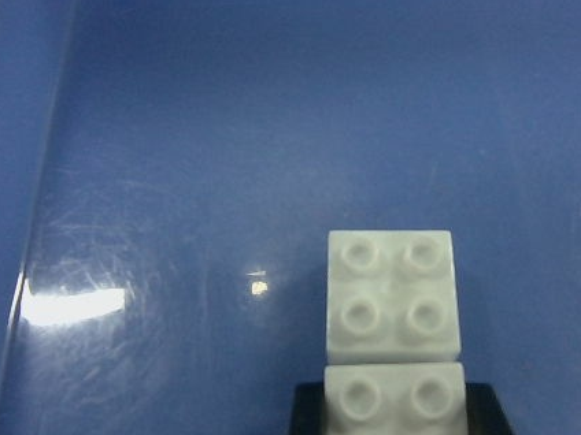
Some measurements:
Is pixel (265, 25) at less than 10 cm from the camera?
no
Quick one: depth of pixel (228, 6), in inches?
That's 9.0 in.
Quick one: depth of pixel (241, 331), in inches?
It's roughly 6.9 in from the lens.
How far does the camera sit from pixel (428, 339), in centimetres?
The camera is 14.9 cm from pixel (428, 339).
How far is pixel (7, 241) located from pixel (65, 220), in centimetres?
Looks like 1.6 cm.
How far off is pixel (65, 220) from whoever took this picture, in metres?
0.195 m.
